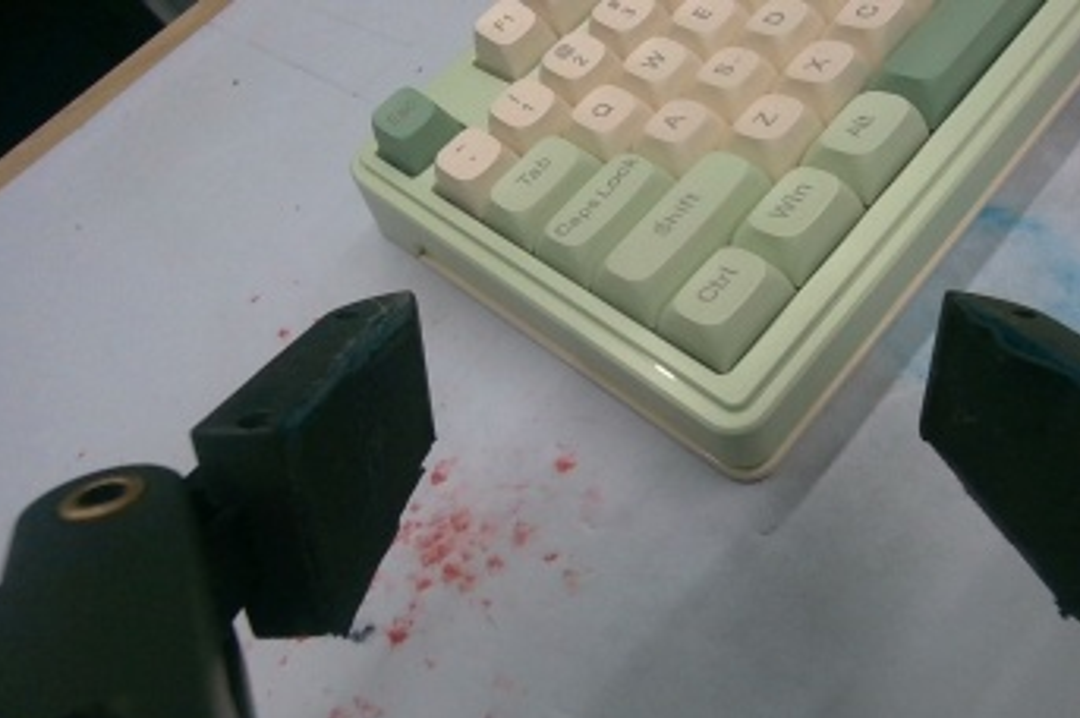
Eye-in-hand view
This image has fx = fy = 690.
If a robot asked for the rightmost of the Ctrl key seen at (732, 297) and the long green spacebar picked the Ctrl key seen at (732, 297), did it make a mistake? Return JSON.
=> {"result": "yes"}
Which side of the Ctrl key seen at (732, 297) needs a block so the long green spacebar can't slide sideways into it, left or right, from the camera's view? Return JSON.
=> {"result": "right"}
In a Cartesian frame with y pointing up over the image, would subtracting the y of the long green spacebar from the y of the Ctrl key seen at (732, 297) give a negative or positive number? Return JSON.
=> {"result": "negative"}
